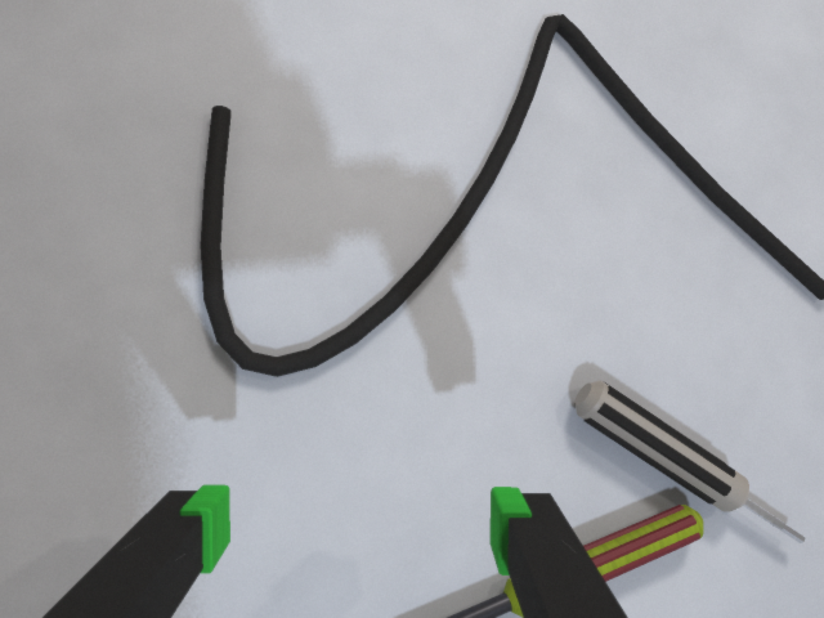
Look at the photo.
Input: How far is the screwdriver at 668,451 beyond where the jaws currently end, along the gripper axis, in cm? No need to be exact. Just the number.
Output: 6
Input: Estimate how much forward motion is left before the fingertips draw level with the screwdriver at 616,554. Use cm. No need to be exact. Just the number.
Output: 5
Input: What would it take, sideways and vertically, for the arm to point at the screwdriver at 616,554, in cm? No need to be exact.
Output: right 8 and down 4
Input: How far in the gripper's pointing direction does the point at 823,506 lie beyond the fingertips, in cm? No need to be exact. Just the number.
Output: 9
